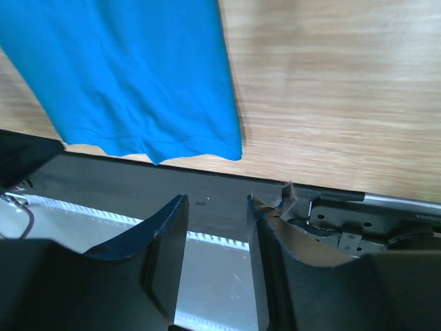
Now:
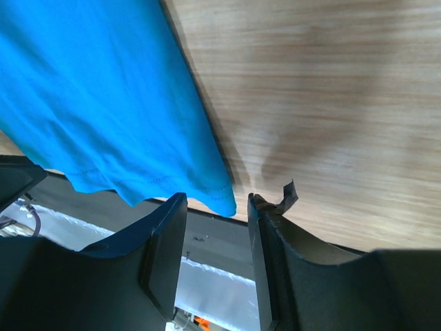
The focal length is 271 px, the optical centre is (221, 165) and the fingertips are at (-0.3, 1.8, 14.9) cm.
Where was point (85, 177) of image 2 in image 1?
[118, 141]
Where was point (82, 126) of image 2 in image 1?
[134, 93]
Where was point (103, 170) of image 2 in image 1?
[139, 132]
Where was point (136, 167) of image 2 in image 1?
[167, 129]
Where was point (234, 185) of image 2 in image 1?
[242, 138]
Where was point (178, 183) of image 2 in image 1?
[197, 141]
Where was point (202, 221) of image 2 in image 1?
[206, 182]
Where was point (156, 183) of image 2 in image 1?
[181, 141]
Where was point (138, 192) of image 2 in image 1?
[162, 153]
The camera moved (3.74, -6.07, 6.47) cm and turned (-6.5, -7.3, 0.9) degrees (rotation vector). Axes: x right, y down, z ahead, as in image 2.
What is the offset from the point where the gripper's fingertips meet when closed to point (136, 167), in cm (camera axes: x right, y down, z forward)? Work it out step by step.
In image 1: (167, 129)
Lens distortion: small
Without the rotation = (167, 129) rotated by (6.5, 7.3, -0.9) degrees = (201, 99)
Disparity in y = 99 - 167 = -68 px
Pixels from centre = 99 - 165 = -66 px
Depth = (focal length * move down - pixels from centre * move ahead) / disparity = (271 * (-6.07) - (-66) * 6.47) / (-68) = (-1644.97 - (-427.02)) / (-68) = -1217.95 / (-68) = 17.9 cm
Right of the camera = (x - centre x) * depth / focal length = (136 - 221) * 17.9 / 271 = -5.6 cm
Down from the camera = (y - centre y) * depth / focal length = (167 - 165) * 17.9 / 271 = 0.1 cm
From the fingertips = (right, down, depth) - fingertips = (-5.6, 0.1, 17.9) - (-0.3, 1.8, 14.9) = (-5.3, -1.7, 3.0) cm
Would closing now pinch that exact spot? no
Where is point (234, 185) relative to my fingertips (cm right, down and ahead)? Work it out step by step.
In image 1: (242, 138)
Lens distortion: small
Without the rotation = (242, 138) rotated by (6.5, 7.3, -0.9) degrees = (277, 105)
Disparity in y = 105 - 185 = -80 px
Pixels from centre = 105 - 165 = -60 px
Depth = (focal length * move down - pixels from centre * move ahead) / disparity = (271 * (-6.07) - (-60) * 6.47) / (-80) = (-1644.97 - (-388.2)) / (-80) = -1256.77 / (-80) = 15.7 cm
Right of the camera = (x - centre x) * depth / focal length = (234 - 221) * 15.7 / 271 = 0.8 cm
Down from the camera = (y - centre y) * depth / focal length = (185 - 165) * 15.7 / 271 = 1.2 cm
From the fingertips = (right, down, depth) - fingertips = (0.8, 1.2, 15.7) - (-0.3, 1.8, 14.9) = (1.1, -0.6, 0.8) cm
Would closing now pinch that exact spot? maybe
